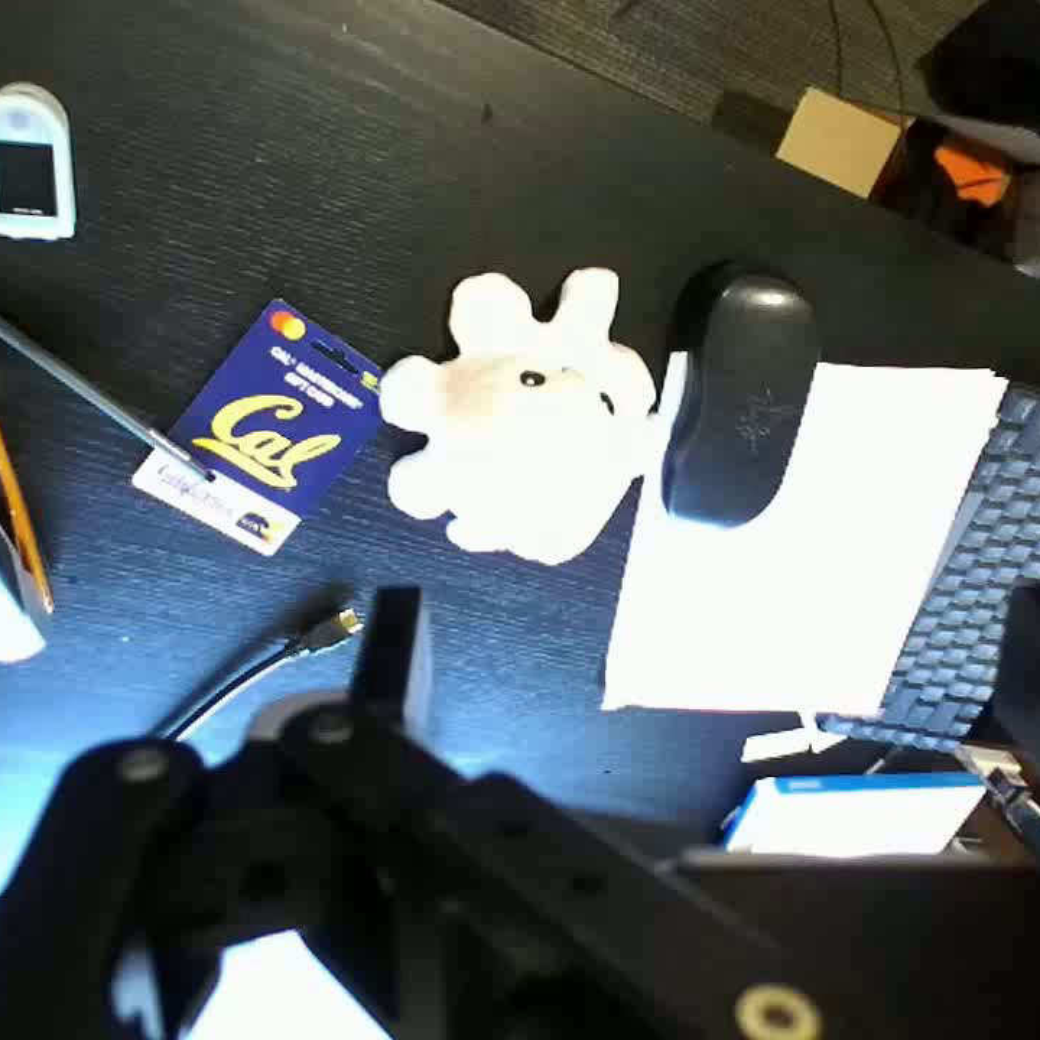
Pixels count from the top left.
0.04 metres: is the blue Cal gift card wider than that? Write 1 for yes and 0 for no. -> 1
Estimate how far the gray-blue keyboard seen at (1037, 522) lies from the plush octopus seen at (517, 421) in the physical scene. [m] -> 0.429 metres
For this photo, is the gray-blue keyboard or the desk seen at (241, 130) closer to the camera? -> the desk
The length of the blue Cal gift card is what? [m] -> 0.135 metres
For this image, determine the depth of the pen. [m] -> 0.541 metres
